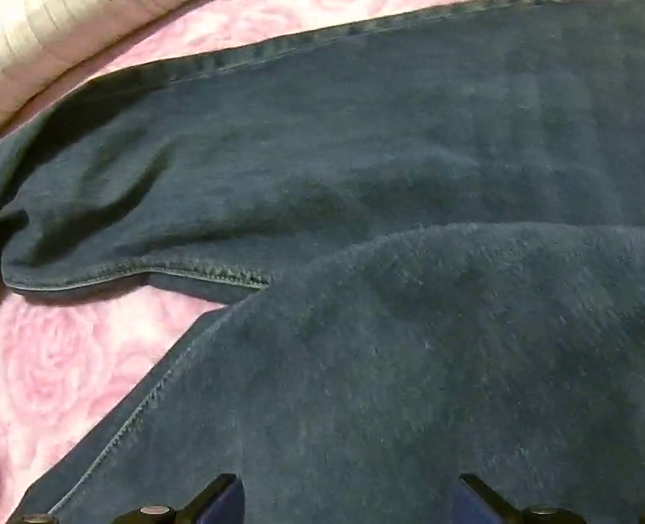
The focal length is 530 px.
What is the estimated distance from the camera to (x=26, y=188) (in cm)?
35.3

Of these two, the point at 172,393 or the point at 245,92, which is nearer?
the point at 172,393

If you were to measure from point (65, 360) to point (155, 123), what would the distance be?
17.5 cm

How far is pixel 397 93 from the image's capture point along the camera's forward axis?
1.017ft

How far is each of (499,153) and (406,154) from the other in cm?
4.9

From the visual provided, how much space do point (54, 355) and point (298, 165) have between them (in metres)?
0.20

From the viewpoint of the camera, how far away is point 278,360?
23.5 centimetres

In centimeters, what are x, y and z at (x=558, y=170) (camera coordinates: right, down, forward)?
(11.8, -5.1, 25.2)

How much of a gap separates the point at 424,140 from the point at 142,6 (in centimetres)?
31.8

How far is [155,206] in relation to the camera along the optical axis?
1.067ft

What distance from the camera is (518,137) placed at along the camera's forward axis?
0.27 meters

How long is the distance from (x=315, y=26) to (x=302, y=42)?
0.02 m

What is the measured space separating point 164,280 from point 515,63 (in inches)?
9.56

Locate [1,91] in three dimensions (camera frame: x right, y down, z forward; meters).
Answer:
(-0.315, -0.187, 0.450)

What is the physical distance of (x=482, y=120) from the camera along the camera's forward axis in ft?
0.92

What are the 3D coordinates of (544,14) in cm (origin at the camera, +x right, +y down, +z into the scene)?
(14.1, -17.0, 30.5)

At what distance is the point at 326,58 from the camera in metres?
0.35

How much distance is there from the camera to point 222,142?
33.6 centimetres

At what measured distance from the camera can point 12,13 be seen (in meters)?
0.41

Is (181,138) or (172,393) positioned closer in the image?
(172,393)
